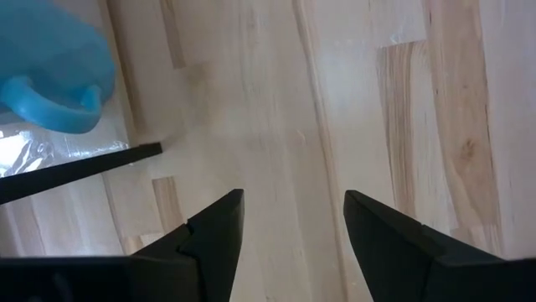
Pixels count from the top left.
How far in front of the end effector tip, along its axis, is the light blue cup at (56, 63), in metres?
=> 0.060 m
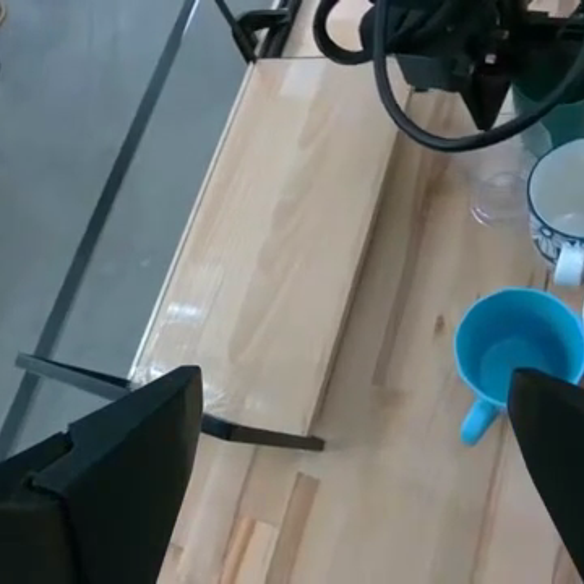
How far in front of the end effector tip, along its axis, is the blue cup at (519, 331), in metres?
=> 0.301 m
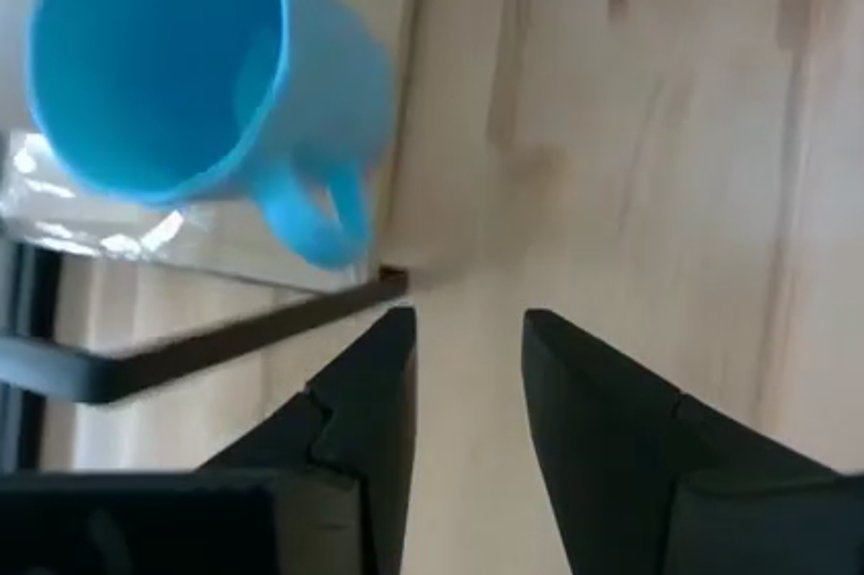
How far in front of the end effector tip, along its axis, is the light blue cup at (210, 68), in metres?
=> 0.144 m
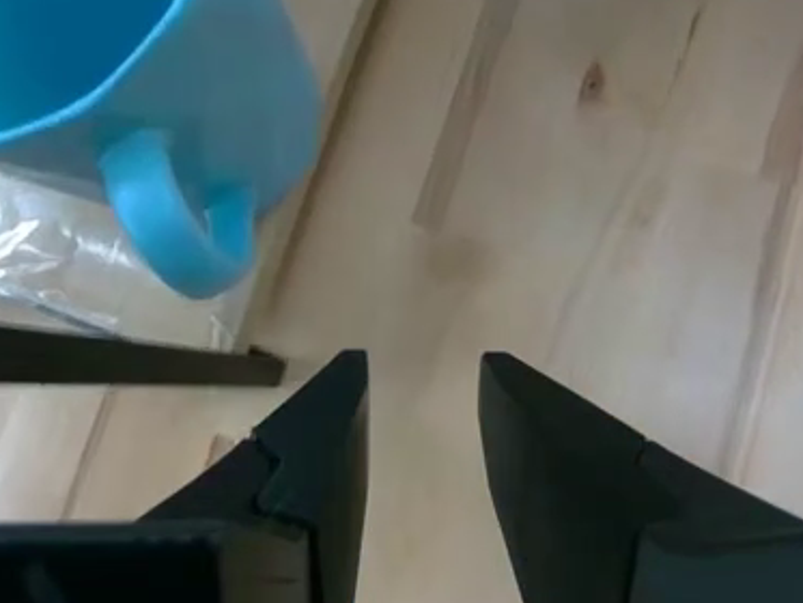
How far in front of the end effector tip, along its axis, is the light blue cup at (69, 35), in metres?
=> 0.106 m
